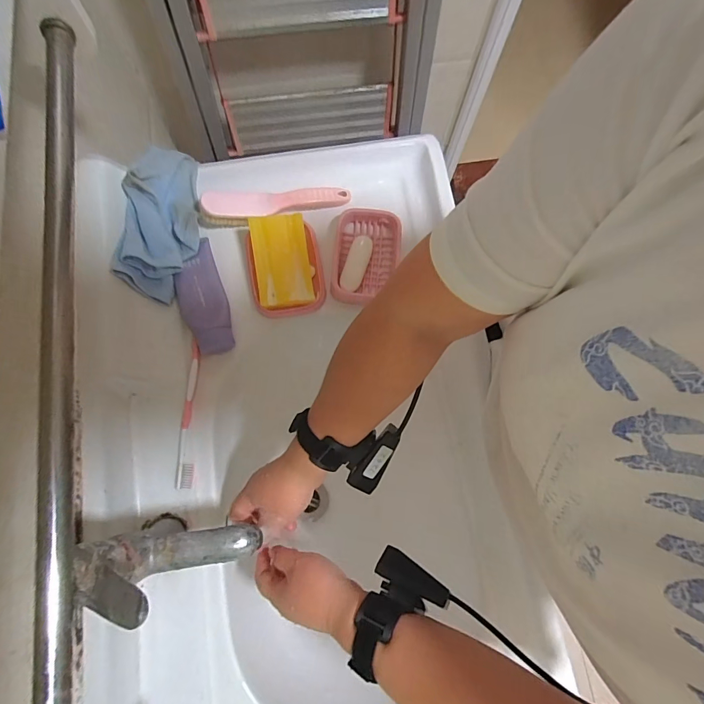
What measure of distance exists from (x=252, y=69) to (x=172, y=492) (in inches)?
29.38

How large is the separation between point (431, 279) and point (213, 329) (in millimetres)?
305

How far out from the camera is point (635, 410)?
183 millimetres

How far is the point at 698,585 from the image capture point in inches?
6.58

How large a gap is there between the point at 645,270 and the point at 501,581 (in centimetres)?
41.8

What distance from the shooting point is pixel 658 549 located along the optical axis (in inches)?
7.30

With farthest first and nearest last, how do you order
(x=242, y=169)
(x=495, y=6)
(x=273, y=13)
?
1. (x=495, y=6)
2. (x=273, y=13)
3. (x=242, y=169)

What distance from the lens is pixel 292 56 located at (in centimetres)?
73.5

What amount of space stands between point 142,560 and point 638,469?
36.8 centimetres

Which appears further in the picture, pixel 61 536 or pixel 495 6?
pixel 495 6

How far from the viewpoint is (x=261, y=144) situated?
2.726ft

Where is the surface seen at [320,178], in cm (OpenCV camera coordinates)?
(-4.4, -24.1, 55.3)

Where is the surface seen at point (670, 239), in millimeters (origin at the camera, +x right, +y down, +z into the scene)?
(119, -42, 149)

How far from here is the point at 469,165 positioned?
1409 mm

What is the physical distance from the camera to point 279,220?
1.603 feet

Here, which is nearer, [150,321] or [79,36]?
[79,36]

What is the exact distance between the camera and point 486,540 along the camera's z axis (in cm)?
47.9

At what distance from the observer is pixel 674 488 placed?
18.1cm

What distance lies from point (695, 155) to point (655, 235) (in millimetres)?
28

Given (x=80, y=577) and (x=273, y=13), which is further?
(x=273, y=13)

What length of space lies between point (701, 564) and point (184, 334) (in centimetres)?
51.1

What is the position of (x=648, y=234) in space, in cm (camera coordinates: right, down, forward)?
(11.6, -4.6, 15.6)

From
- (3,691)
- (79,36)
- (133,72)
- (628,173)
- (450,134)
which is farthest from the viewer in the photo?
(450,134)
